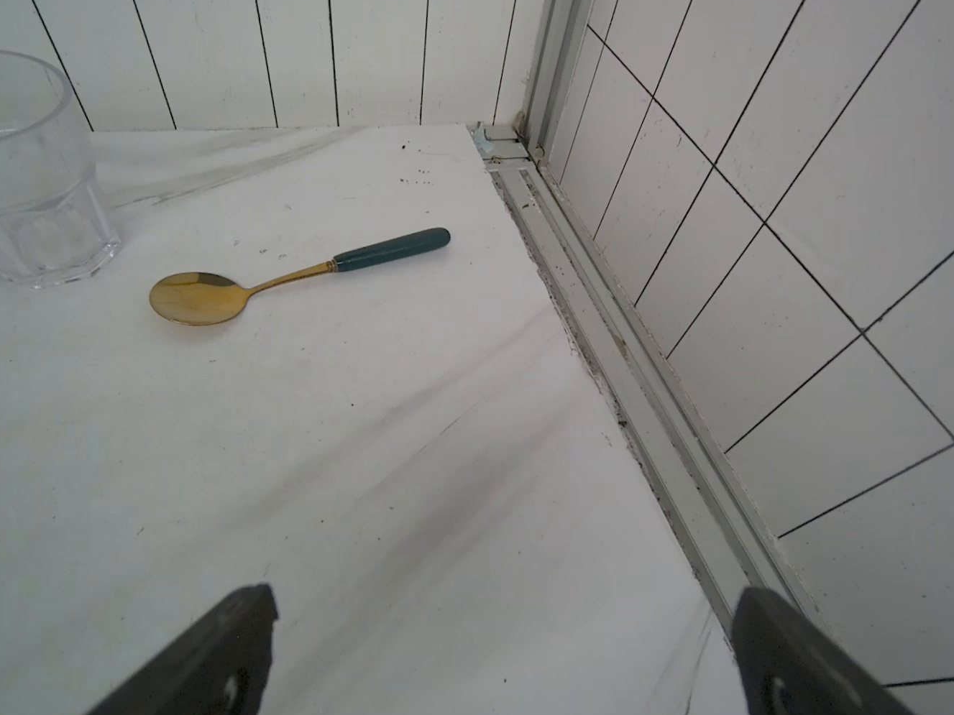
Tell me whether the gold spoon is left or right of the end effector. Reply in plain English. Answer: The gold spoon lies to the gripper's left.
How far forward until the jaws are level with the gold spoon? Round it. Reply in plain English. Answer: The forward offset of the gold spoon from the gripper's fingertips along the approach axis is 20 centimetres.
